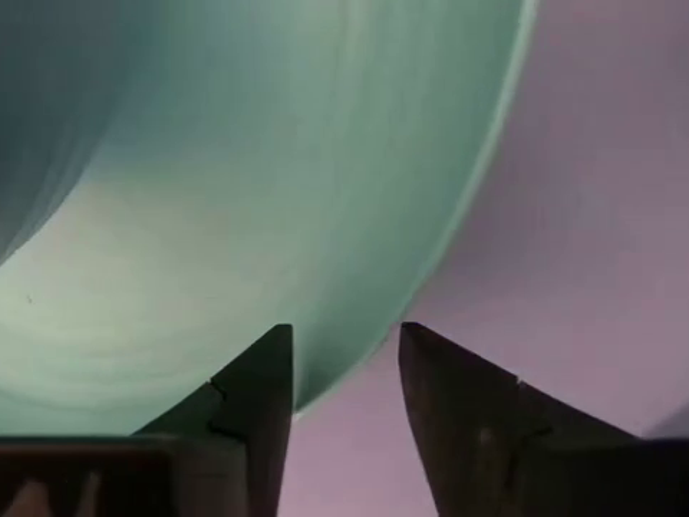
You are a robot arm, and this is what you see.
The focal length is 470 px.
So is the teal plate at 267,216 left of the fingers, or right of them?
left
What's the approach distance from the fingertips to the teal plate at 267,216? Give it in m. Leave out the unit.
0.021
